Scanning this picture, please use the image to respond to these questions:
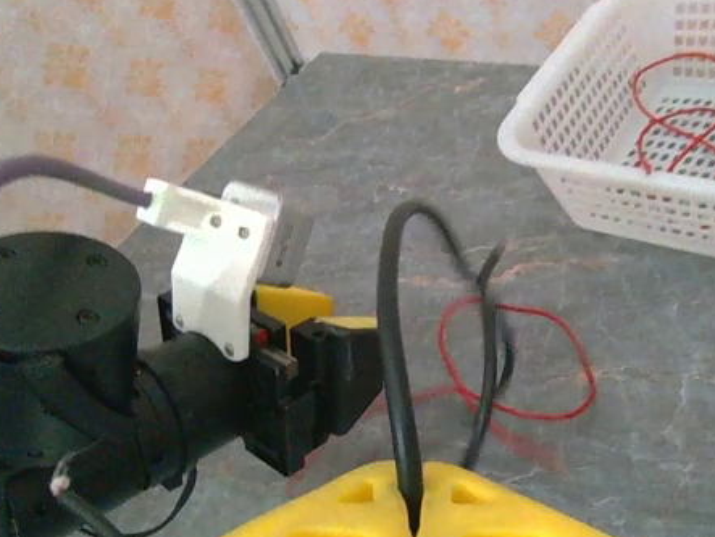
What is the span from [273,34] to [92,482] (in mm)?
755

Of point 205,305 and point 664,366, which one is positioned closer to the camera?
point 205,305

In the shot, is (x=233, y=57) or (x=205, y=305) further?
(x=233, y=57)

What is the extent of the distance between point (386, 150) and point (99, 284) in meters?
0.482

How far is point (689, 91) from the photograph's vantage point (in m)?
0.539

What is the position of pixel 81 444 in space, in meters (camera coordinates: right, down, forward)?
(-0.094, 0.060, 0.225)

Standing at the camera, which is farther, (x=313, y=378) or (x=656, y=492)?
(x=656, y=492)

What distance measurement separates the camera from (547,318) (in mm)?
451

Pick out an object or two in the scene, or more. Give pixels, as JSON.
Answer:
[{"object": "black cable", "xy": [396, 345]}, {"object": "red cable", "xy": [520, 362]}]

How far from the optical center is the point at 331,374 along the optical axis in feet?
1.030

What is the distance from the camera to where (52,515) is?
0.806 feet

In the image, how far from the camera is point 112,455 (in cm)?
25.6

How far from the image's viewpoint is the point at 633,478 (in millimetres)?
355

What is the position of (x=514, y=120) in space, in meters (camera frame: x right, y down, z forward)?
(0.114, -0.108, 0.447)

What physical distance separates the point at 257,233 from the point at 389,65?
1.871 feet

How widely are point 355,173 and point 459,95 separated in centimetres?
14.8

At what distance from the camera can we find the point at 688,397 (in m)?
0.373

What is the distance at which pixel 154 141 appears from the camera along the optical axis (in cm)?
82.3
